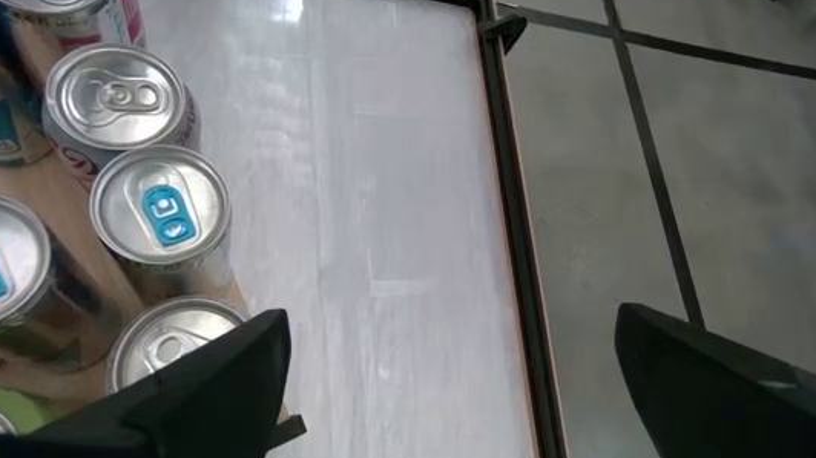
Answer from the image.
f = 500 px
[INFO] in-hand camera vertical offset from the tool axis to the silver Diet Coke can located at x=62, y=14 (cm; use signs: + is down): -7.7
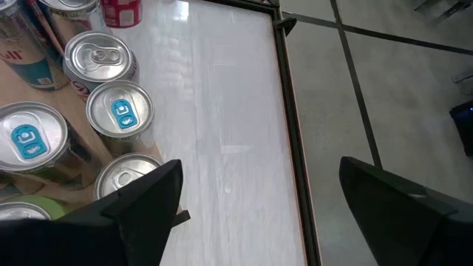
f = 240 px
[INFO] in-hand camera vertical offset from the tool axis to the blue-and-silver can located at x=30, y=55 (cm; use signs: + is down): -4.4
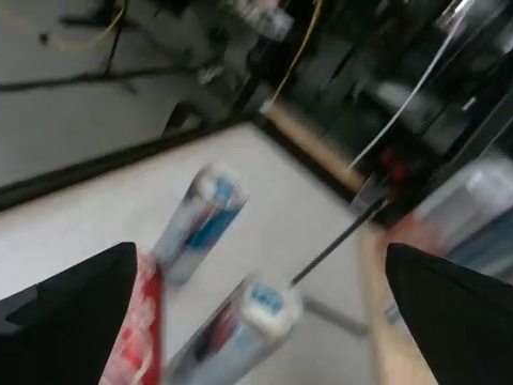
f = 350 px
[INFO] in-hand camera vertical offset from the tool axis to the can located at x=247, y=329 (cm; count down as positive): 10.9
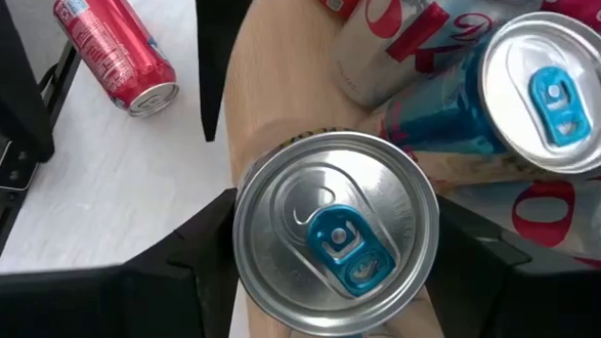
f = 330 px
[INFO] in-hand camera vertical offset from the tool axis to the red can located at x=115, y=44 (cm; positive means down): -4.3
